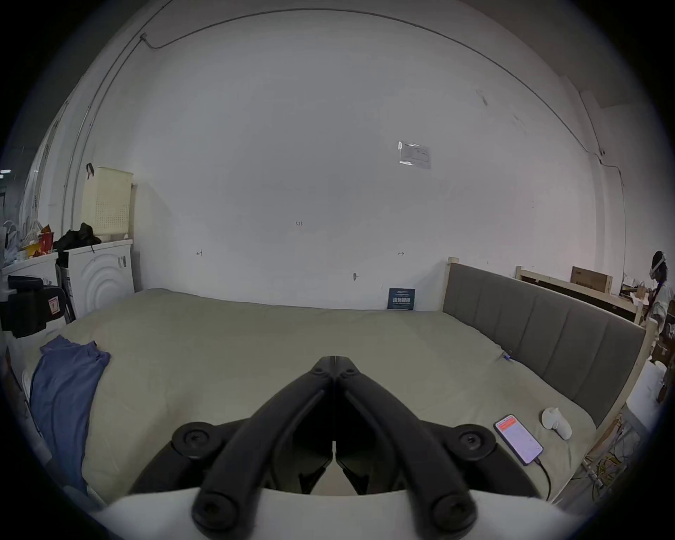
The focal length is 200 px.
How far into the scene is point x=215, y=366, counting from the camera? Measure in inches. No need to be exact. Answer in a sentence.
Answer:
Point x=215, y=366 has a depth from the camera of 19 in.
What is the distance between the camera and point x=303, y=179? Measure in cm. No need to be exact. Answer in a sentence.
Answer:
The distance from the camera to point x=303, y=179 is 104 cm.
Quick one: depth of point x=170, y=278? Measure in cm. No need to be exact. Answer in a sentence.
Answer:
Relative to the camera, point x=170, y=278 sits at a depth of 106 cm.
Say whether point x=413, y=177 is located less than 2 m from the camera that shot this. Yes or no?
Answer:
yes
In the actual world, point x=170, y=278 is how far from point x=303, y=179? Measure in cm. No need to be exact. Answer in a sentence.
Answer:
The estimated distance from point x=303, y=179 to point x=170, y=278 is 111 cm.
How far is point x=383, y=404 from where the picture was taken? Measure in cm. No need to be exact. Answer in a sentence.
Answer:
Point x=383, y=404 appears at a camera distance of 6 cm.
